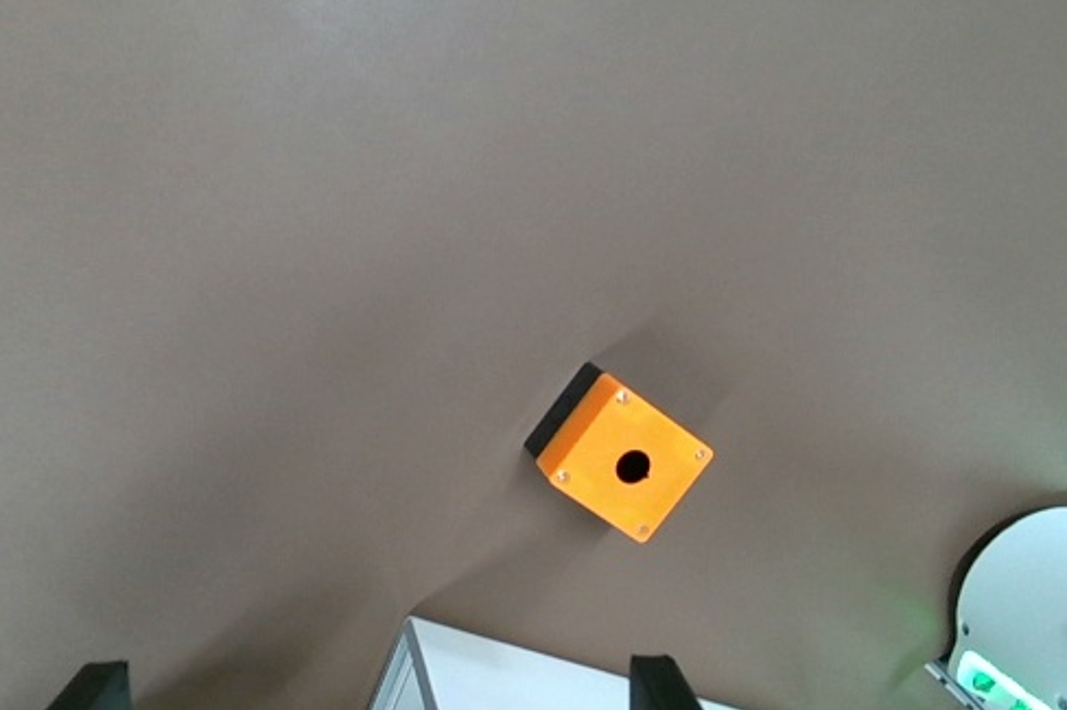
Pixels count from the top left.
Operator: For a 5.3 centimetres opening, is the orange box narrow enough?
Robot: No
Operator: Depth estimate for the orange box, please.
Robot: 49.8 centimetres
